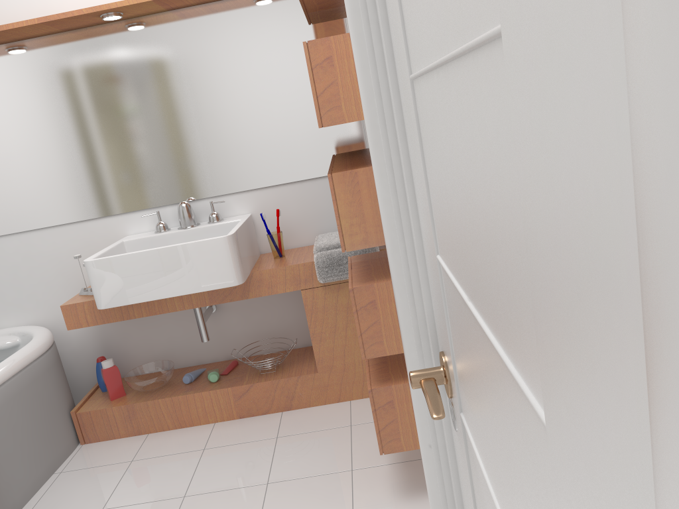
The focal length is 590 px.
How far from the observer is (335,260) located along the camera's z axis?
8.60 feet

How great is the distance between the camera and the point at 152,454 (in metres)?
2.66

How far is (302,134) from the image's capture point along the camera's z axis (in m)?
2.87

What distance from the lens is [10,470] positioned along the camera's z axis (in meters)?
2.40

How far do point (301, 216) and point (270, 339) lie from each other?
26.9 inches

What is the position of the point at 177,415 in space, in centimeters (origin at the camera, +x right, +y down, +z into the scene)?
(-78, 78, 284)

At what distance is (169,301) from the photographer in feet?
8.87

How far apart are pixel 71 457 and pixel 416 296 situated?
2.49 m

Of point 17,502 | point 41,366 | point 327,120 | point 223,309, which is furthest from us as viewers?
point 223,309

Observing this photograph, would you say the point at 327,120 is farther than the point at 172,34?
No

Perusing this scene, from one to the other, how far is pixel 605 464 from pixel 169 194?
114 inches

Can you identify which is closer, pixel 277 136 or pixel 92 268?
pixel 92 268

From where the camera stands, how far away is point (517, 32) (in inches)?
9.8

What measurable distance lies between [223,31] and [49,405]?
1.91 meters

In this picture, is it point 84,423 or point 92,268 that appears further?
point 84,423

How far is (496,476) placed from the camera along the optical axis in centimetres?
55

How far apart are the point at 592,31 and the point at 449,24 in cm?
24

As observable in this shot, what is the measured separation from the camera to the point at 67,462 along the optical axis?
8.96ft

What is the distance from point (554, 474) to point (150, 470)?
2.53m

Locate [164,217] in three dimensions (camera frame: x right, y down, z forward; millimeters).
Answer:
(-884, -190, 2977)

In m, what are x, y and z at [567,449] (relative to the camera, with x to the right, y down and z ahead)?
(0.11, 0.09, 0.29)

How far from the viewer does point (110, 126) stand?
113 inches

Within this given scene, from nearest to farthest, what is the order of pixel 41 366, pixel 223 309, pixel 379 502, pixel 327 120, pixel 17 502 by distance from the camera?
1. pixel 327 120
2. pixel 379 502
3. pixel 17 502
4. pixel 41 366
5. pixel 223 309
